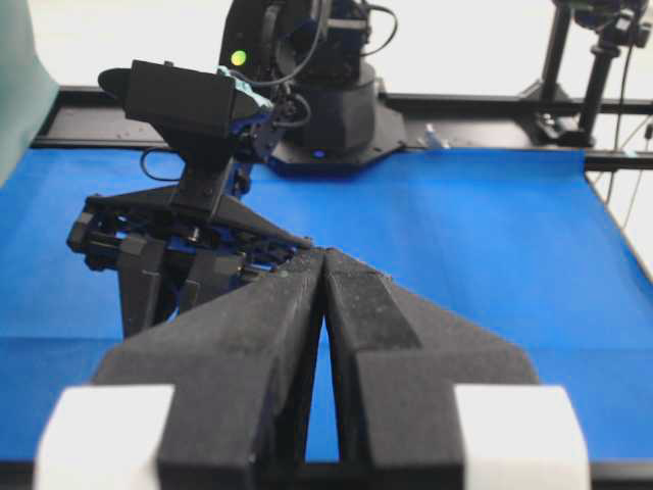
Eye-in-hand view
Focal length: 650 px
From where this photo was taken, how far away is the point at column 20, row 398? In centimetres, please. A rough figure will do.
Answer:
45cm.
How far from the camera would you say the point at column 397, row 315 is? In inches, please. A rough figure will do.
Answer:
3in.
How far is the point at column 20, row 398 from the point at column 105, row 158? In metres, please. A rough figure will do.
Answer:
0.35m.
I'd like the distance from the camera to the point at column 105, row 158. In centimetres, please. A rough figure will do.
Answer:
73cm.
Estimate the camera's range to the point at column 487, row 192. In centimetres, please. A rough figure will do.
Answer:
70cm.
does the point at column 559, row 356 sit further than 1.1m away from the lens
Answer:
No.
